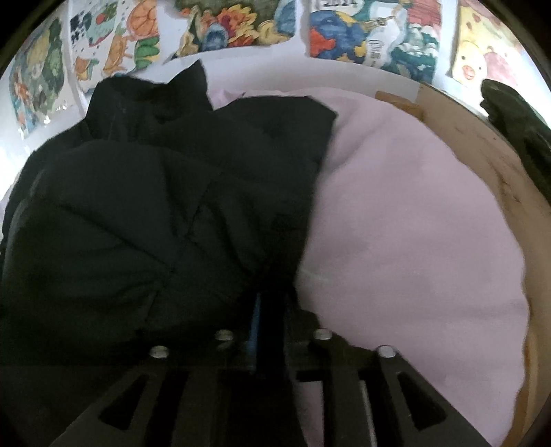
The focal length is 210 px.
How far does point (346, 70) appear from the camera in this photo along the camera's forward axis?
29.2cm

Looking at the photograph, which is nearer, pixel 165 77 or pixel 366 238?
pixel 366 238

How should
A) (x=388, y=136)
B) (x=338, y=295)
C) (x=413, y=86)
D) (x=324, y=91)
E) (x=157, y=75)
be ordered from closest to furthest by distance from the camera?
(x=338, y=295), (x=388, y=136), (x=324, y=91), (x=413, y=86), (x=157, y=75)

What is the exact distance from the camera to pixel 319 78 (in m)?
0.313

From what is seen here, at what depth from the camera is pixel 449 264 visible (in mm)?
69

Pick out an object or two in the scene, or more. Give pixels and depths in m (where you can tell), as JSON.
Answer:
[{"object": "pink sheet", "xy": [413, 224], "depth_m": 0.083}, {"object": "jacket", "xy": [144, 206]}]

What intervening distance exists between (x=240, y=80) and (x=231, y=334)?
428mm

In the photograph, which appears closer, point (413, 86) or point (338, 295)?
point (338, 295)

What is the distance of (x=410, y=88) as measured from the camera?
262 millimetres

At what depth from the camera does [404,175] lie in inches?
3.85

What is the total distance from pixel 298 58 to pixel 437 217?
1.264 feet

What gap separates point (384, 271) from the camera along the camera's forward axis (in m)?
0.079

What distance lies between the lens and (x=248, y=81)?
32.5 cm

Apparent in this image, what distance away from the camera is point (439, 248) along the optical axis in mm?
74

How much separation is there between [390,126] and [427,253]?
11.0 cm

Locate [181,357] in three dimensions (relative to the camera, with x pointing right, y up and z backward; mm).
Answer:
(-32, -42, -61)

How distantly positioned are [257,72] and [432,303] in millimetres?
433

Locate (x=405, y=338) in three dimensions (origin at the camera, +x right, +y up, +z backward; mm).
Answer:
(52, -39, -64)
